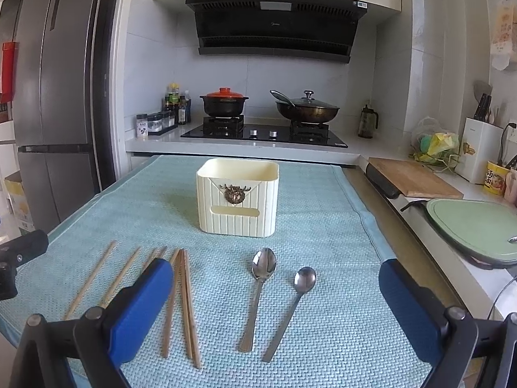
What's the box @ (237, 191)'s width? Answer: 15.7 cm
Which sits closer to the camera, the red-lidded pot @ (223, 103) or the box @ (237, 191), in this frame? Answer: the box
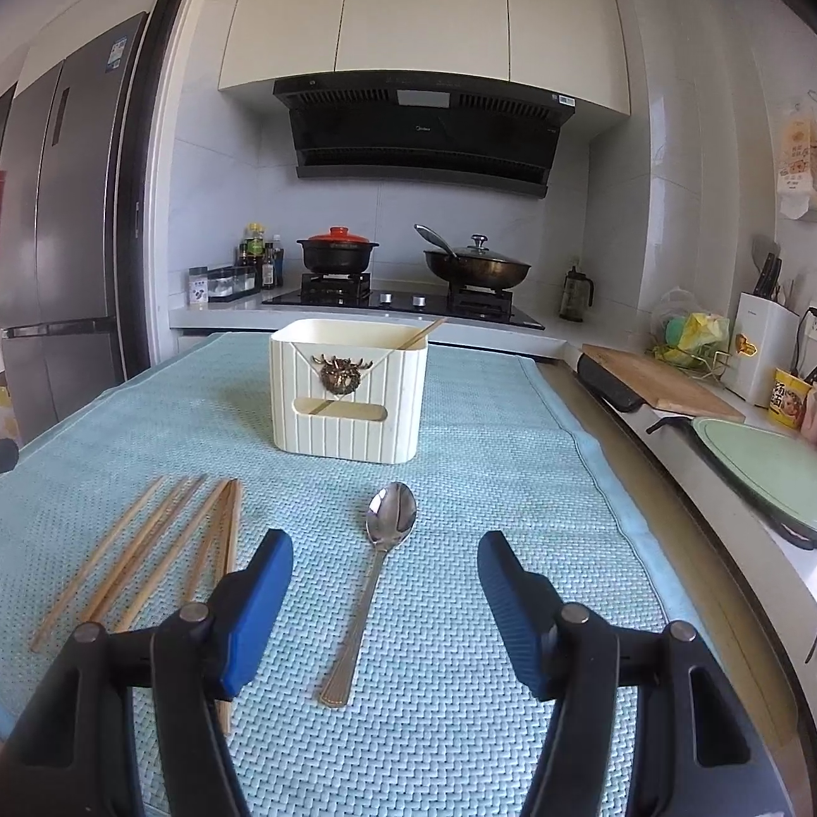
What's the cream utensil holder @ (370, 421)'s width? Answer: 15.4 cm
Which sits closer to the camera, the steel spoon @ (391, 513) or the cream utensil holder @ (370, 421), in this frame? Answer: the steel spoon
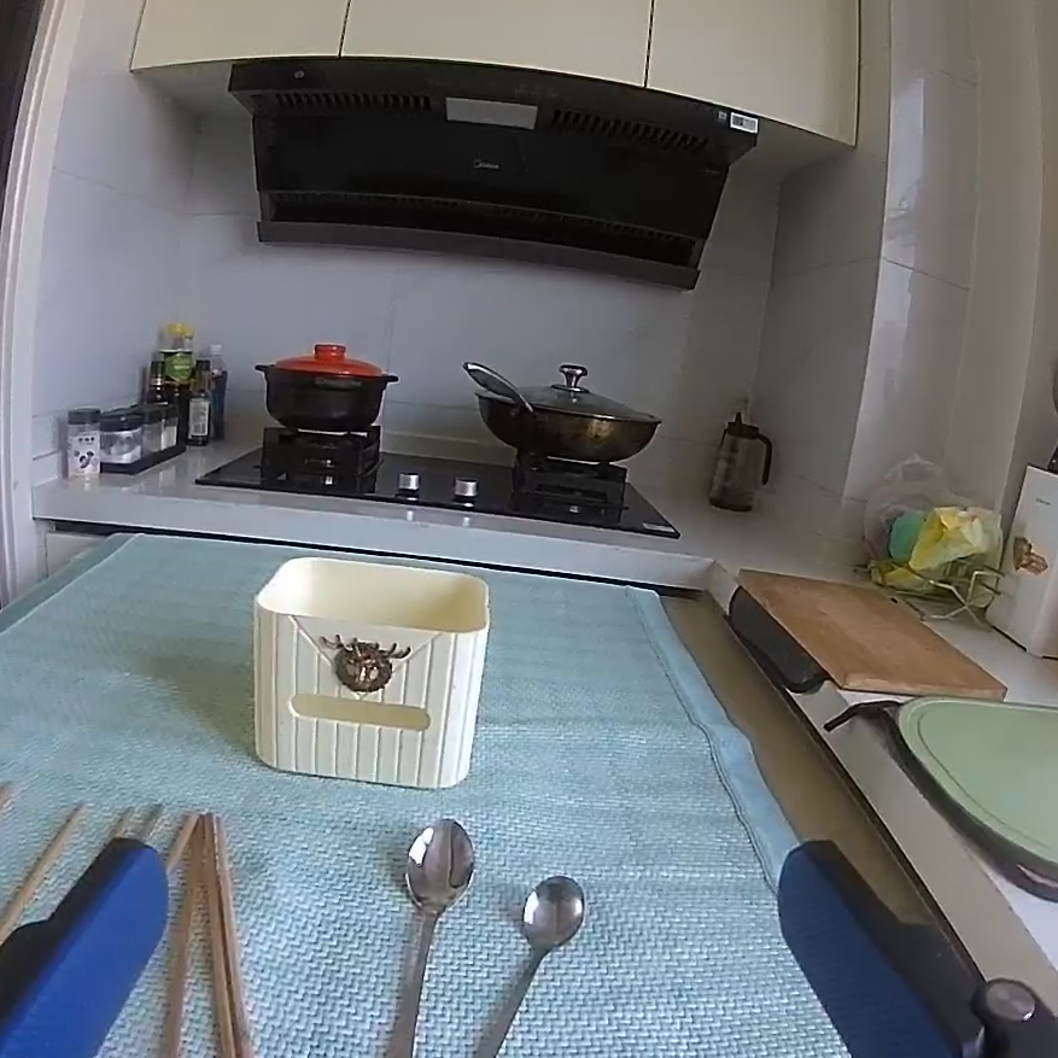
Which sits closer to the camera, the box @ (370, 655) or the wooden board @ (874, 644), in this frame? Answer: the box
